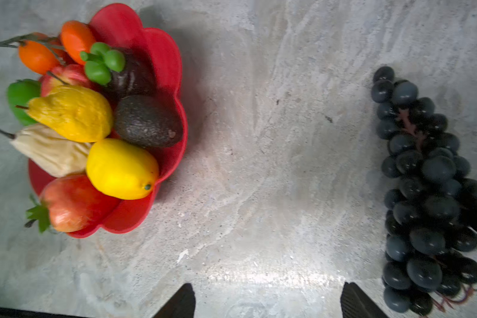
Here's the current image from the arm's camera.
To extend this photo's scene beyond the gripper, continuing away from the avocado at (148, 124), should I add canvas on the right or left edge?
Answer: right
Which sideways error, right or left from the camera's view, does the yellow fruit at (121, 166) have when the gripper is the reference?
Answer: left
